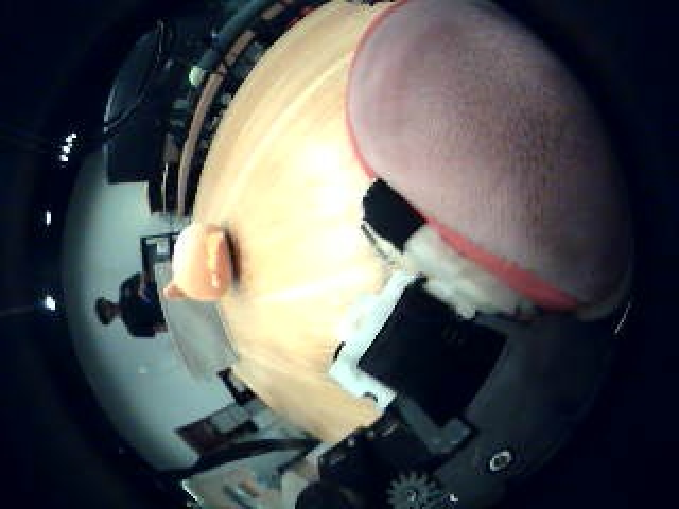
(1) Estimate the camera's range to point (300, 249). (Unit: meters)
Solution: 0.128 m
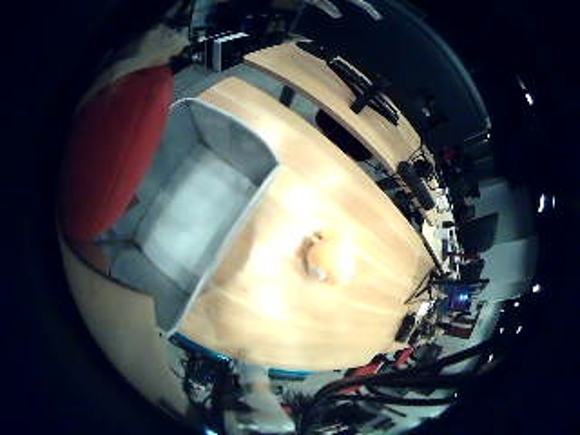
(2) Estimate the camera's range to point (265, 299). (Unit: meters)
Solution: 0.290 m
